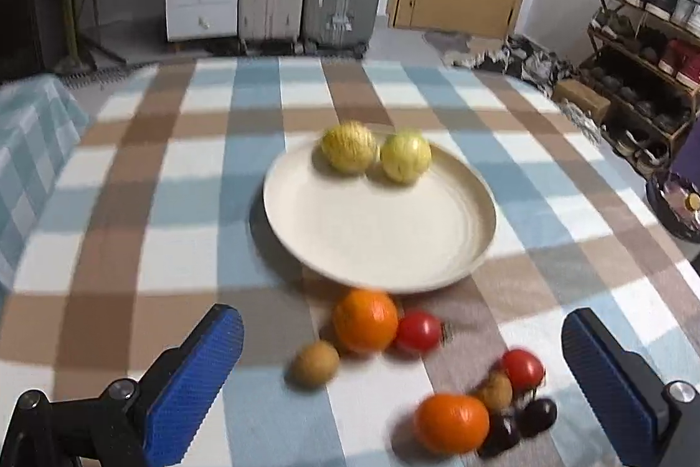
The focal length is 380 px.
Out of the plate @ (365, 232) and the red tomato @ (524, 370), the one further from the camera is the plate.
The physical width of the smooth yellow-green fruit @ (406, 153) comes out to 4.8 cm.
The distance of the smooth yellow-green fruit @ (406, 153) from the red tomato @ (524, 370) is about 20.9 cm.
